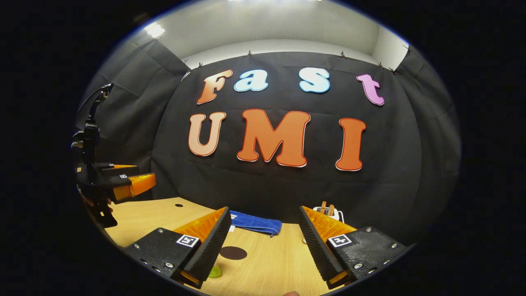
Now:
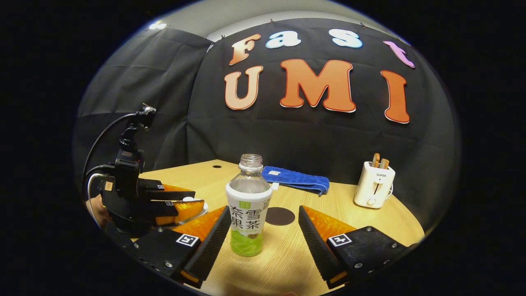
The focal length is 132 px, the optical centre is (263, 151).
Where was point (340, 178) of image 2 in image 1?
[291, 221]
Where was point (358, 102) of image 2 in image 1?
[310, 157]
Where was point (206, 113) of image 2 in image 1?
[170, 152]
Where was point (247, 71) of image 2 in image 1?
[211, 116]
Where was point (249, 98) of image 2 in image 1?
[209, 146]
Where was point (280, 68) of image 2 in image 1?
[241, 118]
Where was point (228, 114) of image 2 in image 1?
[190, 157]
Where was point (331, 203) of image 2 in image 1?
[281, 243]
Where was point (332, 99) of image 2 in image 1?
[285, 155]
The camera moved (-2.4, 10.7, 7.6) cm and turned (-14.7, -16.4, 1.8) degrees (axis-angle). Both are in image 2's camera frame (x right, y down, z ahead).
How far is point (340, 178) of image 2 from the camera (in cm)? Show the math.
Match in image 1: (291, 221)
Lens distortion: too large to triangulate
Depth by eye ≈ 52.6 cm
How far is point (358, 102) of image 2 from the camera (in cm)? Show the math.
Match in image 1: (310, 157)
Lens distortion: too large to triangulate
Depth by eye ≈ 40.1 cm
